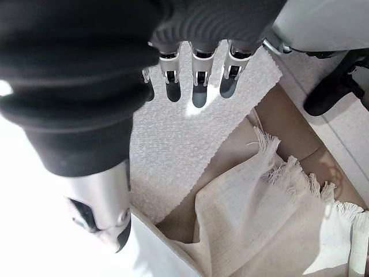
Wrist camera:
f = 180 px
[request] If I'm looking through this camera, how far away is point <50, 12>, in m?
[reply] 0.071 metres
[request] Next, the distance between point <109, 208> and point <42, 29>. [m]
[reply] 0.074 metres
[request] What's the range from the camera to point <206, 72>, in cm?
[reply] 14.8 centimetres
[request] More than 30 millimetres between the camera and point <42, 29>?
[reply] yes
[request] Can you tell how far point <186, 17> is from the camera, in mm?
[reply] 68 millimetres
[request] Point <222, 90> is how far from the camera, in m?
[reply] 0.167 metres
